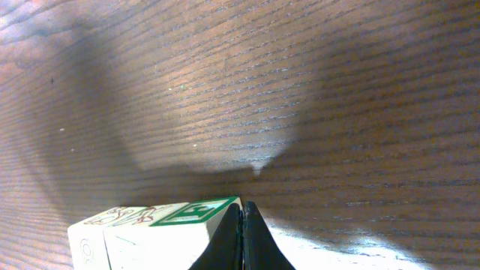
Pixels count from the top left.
The move that takes the tool tip to the white green-marked wooden cube at [163, 244], in its own frame, is 0.03m to the left, 0.01m down and 0.01m back.
